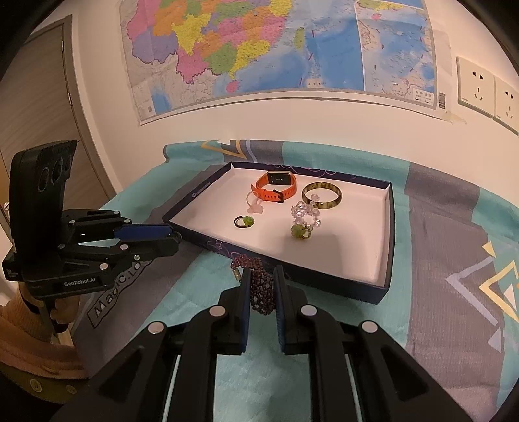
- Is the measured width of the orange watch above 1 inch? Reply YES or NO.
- YES
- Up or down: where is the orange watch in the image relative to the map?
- down
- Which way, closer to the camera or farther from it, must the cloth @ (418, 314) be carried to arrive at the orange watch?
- farther
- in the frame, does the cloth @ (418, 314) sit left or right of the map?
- right
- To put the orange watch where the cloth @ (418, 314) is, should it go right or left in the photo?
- right
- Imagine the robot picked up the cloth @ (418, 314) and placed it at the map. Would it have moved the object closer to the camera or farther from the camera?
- farther
